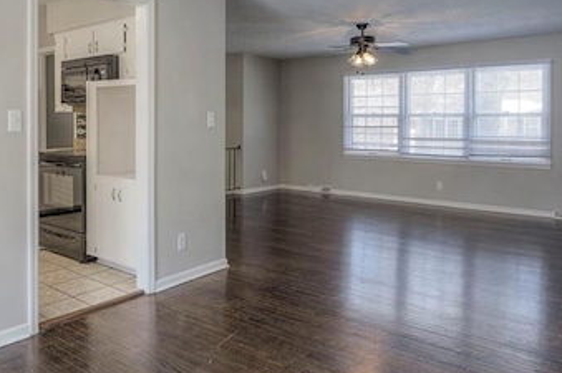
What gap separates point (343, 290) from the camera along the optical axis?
163 inches

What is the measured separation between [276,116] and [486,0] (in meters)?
5.05

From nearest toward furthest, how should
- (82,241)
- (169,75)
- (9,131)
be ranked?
(9,131) → (169,75) → (82,241)

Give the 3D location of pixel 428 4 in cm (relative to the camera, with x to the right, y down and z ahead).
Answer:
(146, -185, 545)

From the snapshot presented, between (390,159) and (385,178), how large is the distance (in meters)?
0.31

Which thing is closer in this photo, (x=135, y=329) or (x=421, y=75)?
(x=135, y=329)

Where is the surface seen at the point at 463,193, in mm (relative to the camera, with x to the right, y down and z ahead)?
(2639, 66, 8315)

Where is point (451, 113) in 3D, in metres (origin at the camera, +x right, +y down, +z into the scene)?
(2.52, -1.13, 8.35)

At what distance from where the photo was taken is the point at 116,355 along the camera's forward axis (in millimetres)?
2849

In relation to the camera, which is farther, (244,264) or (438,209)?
(438,209)

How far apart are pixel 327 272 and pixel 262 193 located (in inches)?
194

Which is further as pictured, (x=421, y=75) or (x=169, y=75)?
(x=421, y=75)

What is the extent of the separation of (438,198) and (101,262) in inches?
222

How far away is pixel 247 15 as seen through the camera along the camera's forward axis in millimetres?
5796

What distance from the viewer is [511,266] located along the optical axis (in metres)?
5.08

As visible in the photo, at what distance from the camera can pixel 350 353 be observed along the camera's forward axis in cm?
305

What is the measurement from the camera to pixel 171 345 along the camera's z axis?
9.89 feet

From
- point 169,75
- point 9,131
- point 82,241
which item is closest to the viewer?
point 9,131

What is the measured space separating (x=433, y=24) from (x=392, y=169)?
9.66 feet

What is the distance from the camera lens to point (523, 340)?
3396 millimetres

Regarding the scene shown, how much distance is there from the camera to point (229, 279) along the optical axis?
4296 mm

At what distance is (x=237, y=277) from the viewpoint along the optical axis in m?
4.36

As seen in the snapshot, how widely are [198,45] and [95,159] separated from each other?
4.41 feet
